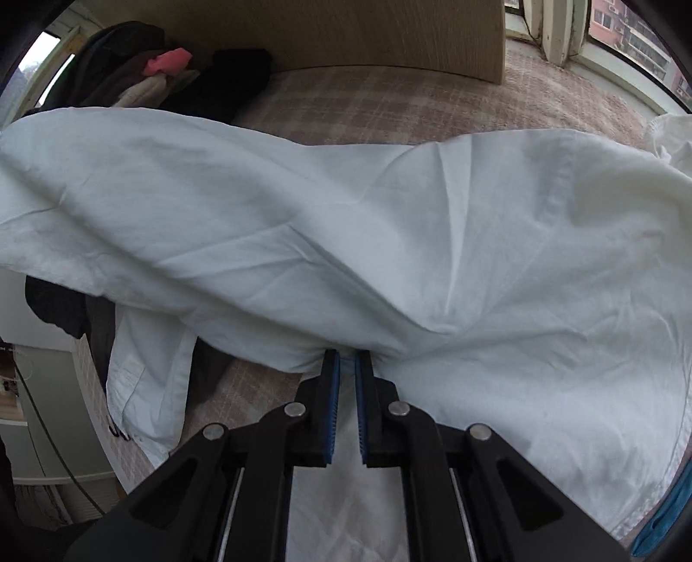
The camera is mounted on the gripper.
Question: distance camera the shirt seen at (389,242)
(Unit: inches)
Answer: approx. 4.3 inches

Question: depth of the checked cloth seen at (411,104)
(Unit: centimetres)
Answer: approx. 16.5 centimetres

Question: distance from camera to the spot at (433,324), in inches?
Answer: approx. 4.0 inches

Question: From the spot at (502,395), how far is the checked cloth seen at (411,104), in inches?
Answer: approx. 8.0 inches

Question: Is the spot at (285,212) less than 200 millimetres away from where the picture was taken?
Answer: yes

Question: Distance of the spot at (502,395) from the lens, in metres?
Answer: approx. 0.100 metres

